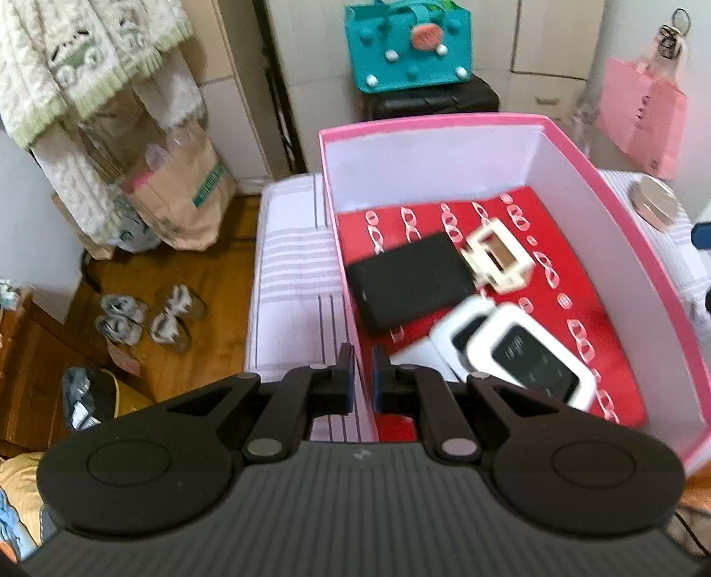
Input: Guess how far the black case located at [409, 282] is from the lens. Measure in m.
Output: 0.253 m
Input: Need depth of the point at [502, 356] from the camera. Measure in m.
Output: 0.205 m
